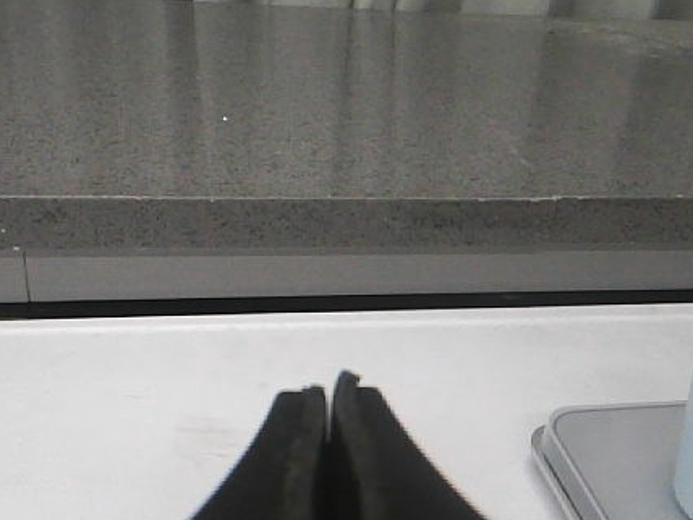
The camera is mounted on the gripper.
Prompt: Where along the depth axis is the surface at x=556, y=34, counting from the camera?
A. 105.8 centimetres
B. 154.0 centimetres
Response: A

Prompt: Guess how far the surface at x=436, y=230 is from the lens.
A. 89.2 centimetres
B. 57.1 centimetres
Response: B

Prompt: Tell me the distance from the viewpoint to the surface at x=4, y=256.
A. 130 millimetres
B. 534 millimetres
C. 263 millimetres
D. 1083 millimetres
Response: B

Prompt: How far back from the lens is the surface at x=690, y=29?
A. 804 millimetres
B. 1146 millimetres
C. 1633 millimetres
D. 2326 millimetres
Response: B

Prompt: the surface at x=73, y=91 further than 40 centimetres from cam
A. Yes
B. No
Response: A

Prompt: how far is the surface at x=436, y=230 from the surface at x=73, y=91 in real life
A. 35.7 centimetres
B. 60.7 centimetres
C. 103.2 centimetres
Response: A

